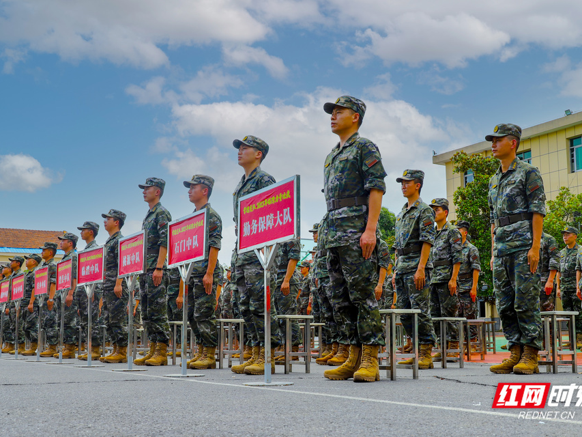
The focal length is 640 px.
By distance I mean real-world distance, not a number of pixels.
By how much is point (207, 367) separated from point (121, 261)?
1.89m

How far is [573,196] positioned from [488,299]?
721cm

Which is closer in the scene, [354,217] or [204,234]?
[354,217]

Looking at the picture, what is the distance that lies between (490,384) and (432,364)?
2.64 meters

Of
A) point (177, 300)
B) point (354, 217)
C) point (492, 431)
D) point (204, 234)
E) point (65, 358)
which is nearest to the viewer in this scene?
point (492, 431)

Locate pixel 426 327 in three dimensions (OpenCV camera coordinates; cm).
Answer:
(156, 125, 734)

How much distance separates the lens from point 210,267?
7.93 m

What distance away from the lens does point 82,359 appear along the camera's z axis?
10786 millimetres

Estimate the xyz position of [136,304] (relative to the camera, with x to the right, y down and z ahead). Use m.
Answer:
(-5.17, 2.86, 21.39)

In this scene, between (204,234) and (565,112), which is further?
(565,112)

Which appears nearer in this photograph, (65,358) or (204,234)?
(204,234)

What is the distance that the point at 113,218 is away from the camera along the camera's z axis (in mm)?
10837

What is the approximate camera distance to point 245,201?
6062 millimetres

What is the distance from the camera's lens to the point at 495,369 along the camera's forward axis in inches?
248

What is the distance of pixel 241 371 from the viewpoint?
6.95 m

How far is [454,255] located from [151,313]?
4.43 metres

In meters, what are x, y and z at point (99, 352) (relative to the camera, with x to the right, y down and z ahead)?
(-3.20, 2.23, 10.67)

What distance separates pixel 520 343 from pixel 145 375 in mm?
3804

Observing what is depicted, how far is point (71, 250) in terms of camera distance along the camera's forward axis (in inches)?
509

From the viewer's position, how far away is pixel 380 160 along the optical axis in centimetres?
562

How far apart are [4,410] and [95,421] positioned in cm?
84

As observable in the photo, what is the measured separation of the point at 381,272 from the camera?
1011cm

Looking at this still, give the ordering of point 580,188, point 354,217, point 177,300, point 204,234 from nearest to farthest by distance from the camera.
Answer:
point 354,217 < point 204,234 < point 177,300 < point 580,188
